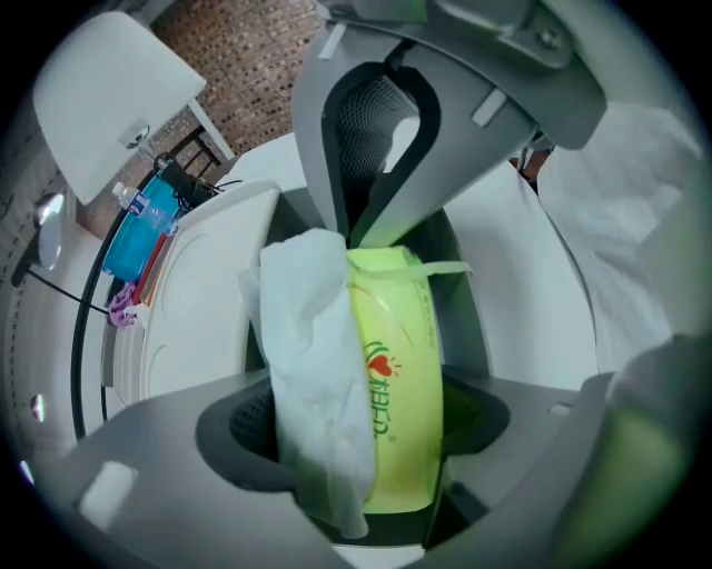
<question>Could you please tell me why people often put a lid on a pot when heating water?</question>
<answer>A lid keeps heat in, so the water boils sooner and uses less energy.</answer>
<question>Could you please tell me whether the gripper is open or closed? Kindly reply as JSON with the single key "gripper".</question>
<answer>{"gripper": "open"}</answer>
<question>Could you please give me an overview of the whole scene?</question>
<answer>A wide-angle wrist view shows grey gripper parts around a lime-green package with a white tissue-like sheet beside it. To the left are a pale tray-like object, a blue container and a clear bottle, with a white chair beyond them. The floor near the chair has a brown, mosaic-like pattern.</answer>
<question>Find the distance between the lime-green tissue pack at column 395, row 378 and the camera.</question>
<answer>approx. 7.3 cm</answer>
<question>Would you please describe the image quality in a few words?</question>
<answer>Bright, slightly soft, with strong fisheye distortion.</answer>
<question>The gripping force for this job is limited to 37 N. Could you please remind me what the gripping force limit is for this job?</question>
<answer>The gripping force limit for this job is 37 N.</answer>
